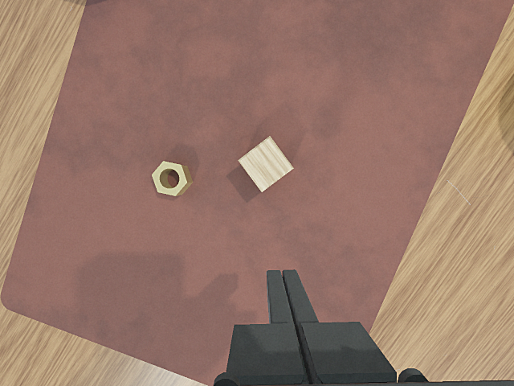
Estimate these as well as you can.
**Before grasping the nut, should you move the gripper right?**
no

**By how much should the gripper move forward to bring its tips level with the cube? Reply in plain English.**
Something like 4.7 cm.

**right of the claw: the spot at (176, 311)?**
no

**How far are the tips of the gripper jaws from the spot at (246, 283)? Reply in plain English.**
About 9.1 cm.

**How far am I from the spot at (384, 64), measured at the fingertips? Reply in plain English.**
The fingertips are 18.8 cm from the spot at (384, 64).

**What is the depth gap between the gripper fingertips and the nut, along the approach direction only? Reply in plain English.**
7.1 cm from the fingertips.

